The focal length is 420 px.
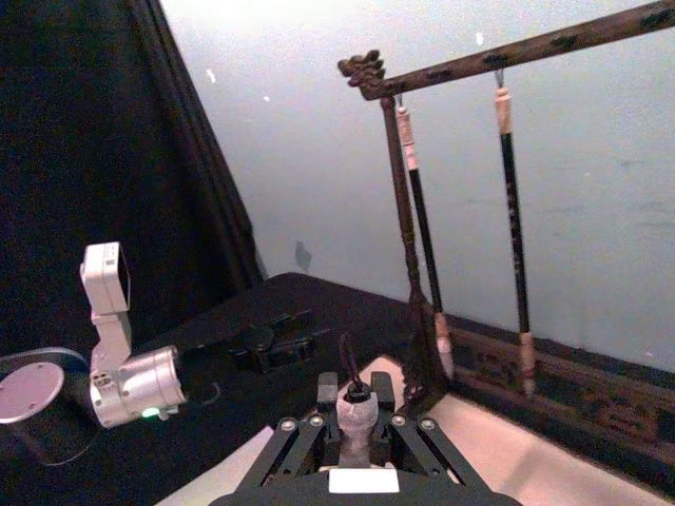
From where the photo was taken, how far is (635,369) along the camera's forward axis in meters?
0.441

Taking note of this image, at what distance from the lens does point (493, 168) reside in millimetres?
480

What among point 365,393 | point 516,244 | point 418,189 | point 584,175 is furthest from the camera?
point 584,175

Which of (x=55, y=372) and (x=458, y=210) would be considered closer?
(x=55, y=372)

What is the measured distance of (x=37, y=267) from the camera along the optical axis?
0.808m

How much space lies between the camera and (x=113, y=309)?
0.308m

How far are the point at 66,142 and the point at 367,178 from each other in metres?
0.617

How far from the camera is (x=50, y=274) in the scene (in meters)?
0.821

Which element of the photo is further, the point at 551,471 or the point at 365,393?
the point at 551,471

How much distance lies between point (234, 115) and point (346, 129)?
0.337 metres

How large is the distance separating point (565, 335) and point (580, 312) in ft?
0.140

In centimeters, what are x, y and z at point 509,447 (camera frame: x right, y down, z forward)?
(16.4, 18.2, 38.6)

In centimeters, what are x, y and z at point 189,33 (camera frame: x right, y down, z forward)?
(-30.6, -46.2, 86.2)

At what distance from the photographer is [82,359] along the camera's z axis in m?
0.413

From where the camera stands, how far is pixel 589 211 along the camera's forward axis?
0.420 metres

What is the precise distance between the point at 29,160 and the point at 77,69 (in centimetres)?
20.6

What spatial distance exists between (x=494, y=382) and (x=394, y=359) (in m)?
0.181

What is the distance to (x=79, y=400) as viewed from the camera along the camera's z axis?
0.365 metres

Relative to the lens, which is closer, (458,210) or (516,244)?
(516,244)

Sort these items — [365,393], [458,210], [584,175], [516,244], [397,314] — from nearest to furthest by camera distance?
[365,393]
[516,244]
[584,175]
[458,210]
[397,314]

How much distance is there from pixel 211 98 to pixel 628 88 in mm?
787

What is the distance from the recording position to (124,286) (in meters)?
0.316

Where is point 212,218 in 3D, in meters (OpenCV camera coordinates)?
(-0.293, -0.083, 0.992)
